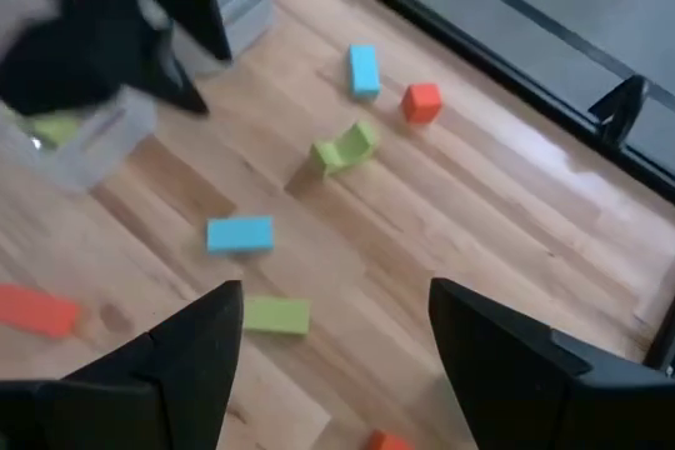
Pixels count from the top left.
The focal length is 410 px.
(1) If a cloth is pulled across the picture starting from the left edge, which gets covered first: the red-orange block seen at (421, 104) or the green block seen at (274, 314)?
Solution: The green block.
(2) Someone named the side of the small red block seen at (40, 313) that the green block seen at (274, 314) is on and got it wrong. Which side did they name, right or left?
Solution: Left.
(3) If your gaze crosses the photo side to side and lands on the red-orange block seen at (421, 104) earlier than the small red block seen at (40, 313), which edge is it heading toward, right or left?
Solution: Left.
